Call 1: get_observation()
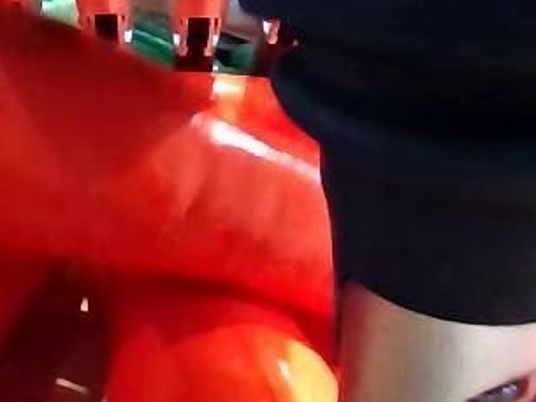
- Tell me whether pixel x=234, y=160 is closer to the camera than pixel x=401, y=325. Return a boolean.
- false
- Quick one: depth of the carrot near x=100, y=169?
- ~7.9 cm
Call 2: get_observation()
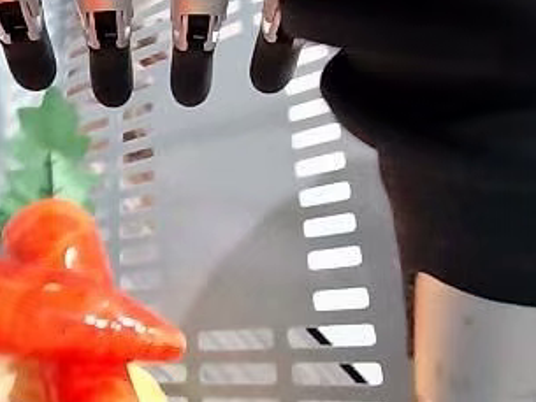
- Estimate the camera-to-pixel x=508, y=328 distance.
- ~9.5 cm
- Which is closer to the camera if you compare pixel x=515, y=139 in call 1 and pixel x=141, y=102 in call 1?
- pixel x=515, y=139 in call 1
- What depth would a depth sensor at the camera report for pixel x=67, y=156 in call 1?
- ~7.7 cm
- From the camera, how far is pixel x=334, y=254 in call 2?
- ~23.6 cm
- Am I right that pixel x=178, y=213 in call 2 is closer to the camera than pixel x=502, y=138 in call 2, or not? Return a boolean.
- false
